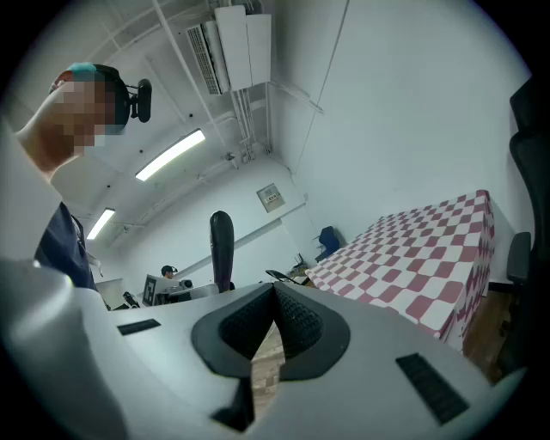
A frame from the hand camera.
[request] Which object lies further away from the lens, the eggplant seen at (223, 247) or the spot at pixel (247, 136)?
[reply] the spot at pixel (247, 136)
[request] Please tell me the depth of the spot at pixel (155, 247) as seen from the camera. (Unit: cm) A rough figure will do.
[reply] 261 centimetres
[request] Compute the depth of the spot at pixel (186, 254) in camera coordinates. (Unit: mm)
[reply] 2641 millimetres
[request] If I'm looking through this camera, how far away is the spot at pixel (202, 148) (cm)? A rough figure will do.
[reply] 215 centimetres
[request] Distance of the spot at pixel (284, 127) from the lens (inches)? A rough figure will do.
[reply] 80 inches
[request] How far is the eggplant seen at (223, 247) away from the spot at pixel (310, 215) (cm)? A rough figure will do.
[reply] 276 centimetres
